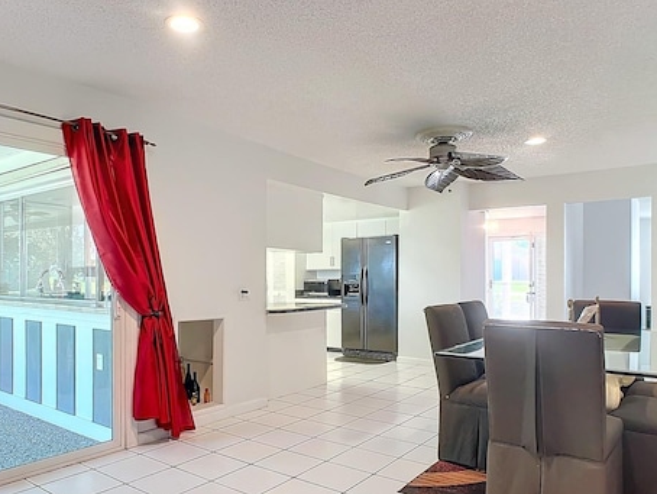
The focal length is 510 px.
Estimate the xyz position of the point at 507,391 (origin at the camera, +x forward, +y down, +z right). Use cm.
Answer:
(266, 74, 90)

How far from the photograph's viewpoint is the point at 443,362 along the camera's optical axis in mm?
3628

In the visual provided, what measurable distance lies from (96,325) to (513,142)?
13.7ft

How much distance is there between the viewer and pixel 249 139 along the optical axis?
16.0 feet

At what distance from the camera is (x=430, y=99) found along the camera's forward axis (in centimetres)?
391

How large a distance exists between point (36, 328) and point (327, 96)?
3204 millimetres

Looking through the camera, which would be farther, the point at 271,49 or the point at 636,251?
the point at 636,251

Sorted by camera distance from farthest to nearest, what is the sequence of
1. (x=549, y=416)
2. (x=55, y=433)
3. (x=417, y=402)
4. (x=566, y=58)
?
(x=417, y=402) > (x=55, y=433) > (x=566, y=58) > (x=549, y=416)

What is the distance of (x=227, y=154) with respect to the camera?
4644 mm

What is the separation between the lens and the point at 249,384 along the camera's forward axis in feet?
15.7

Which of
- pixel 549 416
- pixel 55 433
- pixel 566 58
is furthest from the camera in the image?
pixel 55 433

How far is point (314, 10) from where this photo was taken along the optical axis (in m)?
2.56

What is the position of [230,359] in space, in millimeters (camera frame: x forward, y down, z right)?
(4591, 1032, -894)

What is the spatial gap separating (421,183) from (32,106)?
5.27 metres

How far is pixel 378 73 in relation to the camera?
3372 millimetres

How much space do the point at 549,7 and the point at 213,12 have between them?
5.30ft

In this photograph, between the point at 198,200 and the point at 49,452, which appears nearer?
the point at 49,452

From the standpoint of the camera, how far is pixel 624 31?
2.89 metres

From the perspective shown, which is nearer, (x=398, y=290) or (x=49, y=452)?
(x=49, y=452)

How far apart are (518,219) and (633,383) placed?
7448mm

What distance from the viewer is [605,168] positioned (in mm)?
6584

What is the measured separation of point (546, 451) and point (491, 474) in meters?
0.33

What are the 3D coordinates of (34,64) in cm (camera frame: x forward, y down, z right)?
(309, -112, -182)
